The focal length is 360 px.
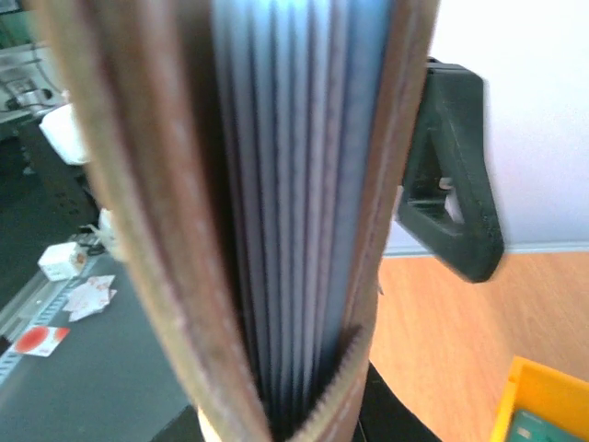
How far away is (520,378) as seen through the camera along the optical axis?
1.289 feet

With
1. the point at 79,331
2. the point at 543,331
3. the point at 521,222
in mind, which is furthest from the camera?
the point at 521,222

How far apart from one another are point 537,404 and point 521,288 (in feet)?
0.707

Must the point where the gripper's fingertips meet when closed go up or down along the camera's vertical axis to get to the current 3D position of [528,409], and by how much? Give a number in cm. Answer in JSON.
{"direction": "down", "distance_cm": 18.6}

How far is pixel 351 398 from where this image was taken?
59mm

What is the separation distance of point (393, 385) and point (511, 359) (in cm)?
16.3

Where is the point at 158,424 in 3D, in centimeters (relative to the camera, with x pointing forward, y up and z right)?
(47.4, -27.2, -17.6)

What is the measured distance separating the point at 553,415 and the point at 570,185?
41.9cm

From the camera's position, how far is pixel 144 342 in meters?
0.585

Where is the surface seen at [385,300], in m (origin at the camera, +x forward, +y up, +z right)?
(0.594, -0.135, 0.153)

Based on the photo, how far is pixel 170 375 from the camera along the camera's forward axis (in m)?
0.531

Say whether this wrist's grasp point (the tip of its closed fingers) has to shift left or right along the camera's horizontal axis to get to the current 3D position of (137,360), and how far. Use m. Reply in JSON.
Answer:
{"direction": "left", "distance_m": 0.241}

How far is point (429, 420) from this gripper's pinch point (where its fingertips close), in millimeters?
434

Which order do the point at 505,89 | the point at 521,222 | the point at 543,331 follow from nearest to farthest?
the point at 543,331, the point at 505,89, the point at 521,222

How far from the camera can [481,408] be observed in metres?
0.437

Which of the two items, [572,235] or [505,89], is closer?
[505,89]

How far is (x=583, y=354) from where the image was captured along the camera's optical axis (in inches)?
18.70

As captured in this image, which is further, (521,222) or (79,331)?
(521,222)

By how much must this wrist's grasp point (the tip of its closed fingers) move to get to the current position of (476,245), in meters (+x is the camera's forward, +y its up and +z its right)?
(0.013, 0.026, 0.055)

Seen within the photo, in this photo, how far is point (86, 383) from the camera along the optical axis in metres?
0.538

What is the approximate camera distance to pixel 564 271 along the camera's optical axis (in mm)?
590

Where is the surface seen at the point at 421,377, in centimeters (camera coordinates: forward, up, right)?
(48.0, -21.2, 17.3)

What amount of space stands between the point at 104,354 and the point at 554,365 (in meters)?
0.654

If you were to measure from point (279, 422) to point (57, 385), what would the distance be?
0.627 metres

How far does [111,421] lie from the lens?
0.485m

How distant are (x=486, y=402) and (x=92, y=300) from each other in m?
0.657
